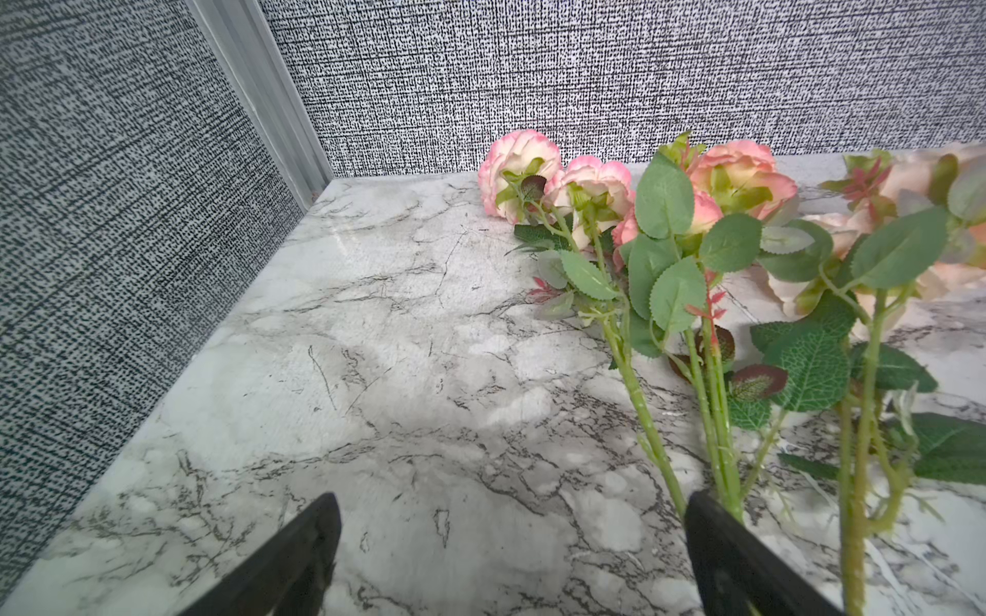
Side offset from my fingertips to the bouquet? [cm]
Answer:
8.2 right
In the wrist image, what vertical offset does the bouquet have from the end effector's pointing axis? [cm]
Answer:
2.1 up
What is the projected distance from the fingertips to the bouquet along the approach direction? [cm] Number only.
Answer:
14.8
